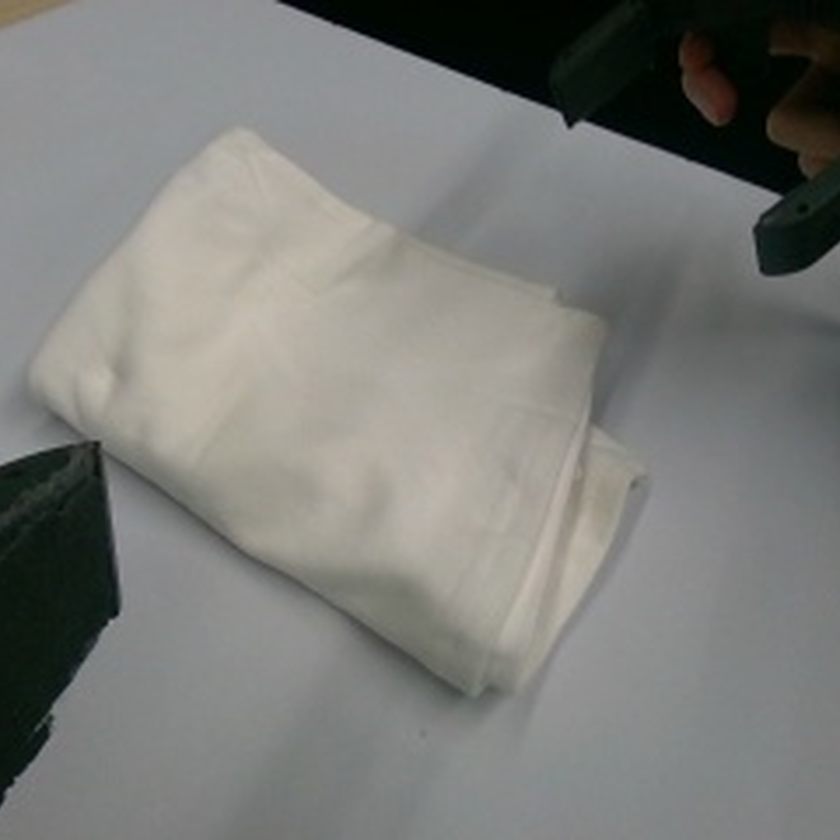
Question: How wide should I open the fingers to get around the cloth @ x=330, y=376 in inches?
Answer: It's about 7.6 inches across.

